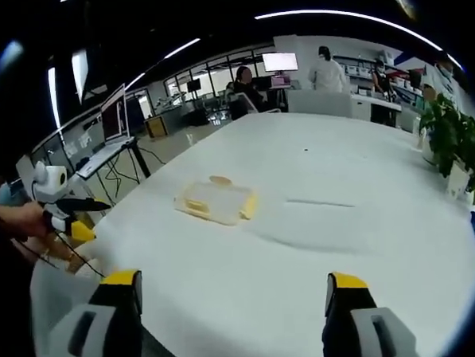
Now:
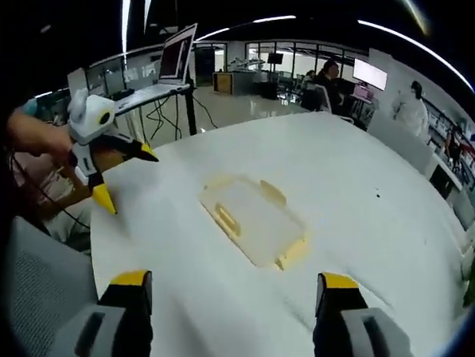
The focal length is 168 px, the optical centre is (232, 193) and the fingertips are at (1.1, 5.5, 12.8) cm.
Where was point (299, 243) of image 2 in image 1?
[250, 199]
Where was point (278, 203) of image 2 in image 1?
[227, 186]
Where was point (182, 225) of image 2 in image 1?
[167, 226]
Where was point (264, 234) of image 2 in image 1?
[225, 206]
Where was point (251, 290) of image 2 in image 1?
[232, 239]
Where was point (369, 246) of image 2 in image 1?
[308, 181]
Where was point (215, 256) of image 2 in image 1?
[198, 232]
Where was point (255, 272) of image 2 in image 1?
[229, 229]
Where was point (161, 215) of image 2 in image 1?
[149, 228]
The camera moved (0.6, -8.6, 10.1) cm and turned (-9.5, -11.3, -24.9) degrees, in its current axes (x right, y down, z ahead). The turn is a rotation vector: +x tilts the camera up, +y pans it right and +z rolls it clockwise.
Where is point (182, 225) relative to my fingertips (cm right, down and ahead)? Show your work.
Same point in image 1: (167, 226)
Lens distortion: small
Without the rotation = (167, 226) rotated by (9.5, 11.3, 24.9) degrees = (201, 176)
Shift in y = 176 - 225 = -49 px
Pixels from centre = 176 - 193 = -17 px
Depth = (focal length * move down - pixels from centre * move ahead) / shift = (168 * (-8.6) - (-17) * 10.1) / (-49) = (-1444.8 - (-171.7)) / (-49) = -1273.1 / (-49) = 26.0 cm
Right of the camera ~ -8.1 cm
Down from the camera ~ 5.1 cm
From the fingertips = (right, down, depth) - fingertips = (-8.1, 5.1, 26.0) - (1.1, 5.5, 12.8) = (-9.2, -0.4, 13.2) cm
Between the fingers? no
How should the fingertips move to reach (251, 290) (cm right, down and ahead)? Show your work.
Same point in image 1: (232, 239)
Lens distortion: too large to triangulate
Depth ~ 18.7 cm
Right of the camera ~ 2.4 cm
Down from the camera ~ 12.3 cm
From the fingertips = (right, down, depth) - fingertips = (2.4, 12.3, 18.7) - (1.1, 5.5, 12.8) = (1.3, 6.8, 5.9) cm
Between the fingers? no
